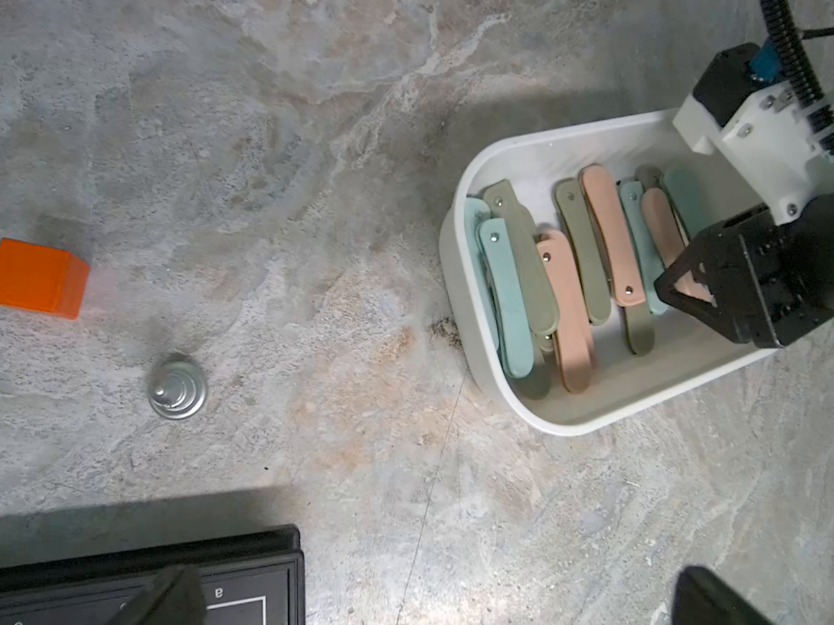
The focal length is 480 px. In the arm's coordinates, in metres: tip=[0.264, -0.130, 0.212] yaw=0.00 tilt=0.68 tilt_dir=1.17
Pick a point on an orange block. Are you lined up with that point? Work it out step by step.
Orange block: pixel (35, 276)
Going straight down, the gripper lands at: (329, 459)
Error right in the image ≈ -0.141 m
Error up in the image ≈ 0.087 m
Image right, in the arm's axes = (cos(yaw), sin(yaw)) = (cos(0.00), sin(0.00)) = (1.000, 0.000)
Image up, in the arm's axes = (-sin(yaw), cos(yaw)) = (0.000, 1.000)
Move = error right * image right + error up * image up = -0.141 * (1.000, 0.000) + 0.087 * (0.000, 1.000) = (-0.141, 0.087) m
New position = tip + move = (0.264, -0.130) + (-0.141, 0.087) = (0.123, -0.043) m
Distance to move = sqrt((-0.141)^2 + 0.087^2) = 0.166 m
Lined up (within 0.02 m)? 0.166 >= 0.02, so no
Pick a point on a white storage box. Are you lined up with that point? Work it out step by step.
White storage box: pixel (638, 148)
Going straight down, the gripper lands at: (329, 459)
Error right in the image ≈ 0.208 m
Error up in the image ≈ 0.197 m
Image right, in the arm's axes = (cos(yaw), sin(yaw)) = (cos(0.00), sin(0.00)) = (1.000, 0.000)
Image up, in the arm's axes = (-sin(yaw), cos(yaw)) = (0.000, 1.000)
Move = error right * image right + error up * image up = 0.208 * (1.000, 0.000) + 0.197 * (0.000, 1.000) = (0.208, 0.197) m
New position = tip + move = (0.264, -0.130) + (0.208, 0.197) = (0.472, 0.067) m
Distance to move = sqrt(0.208^2 + 0.197^2) = 0.286 m
Lined up (within 0.02 m)? 0.286 >= 0.02, so no
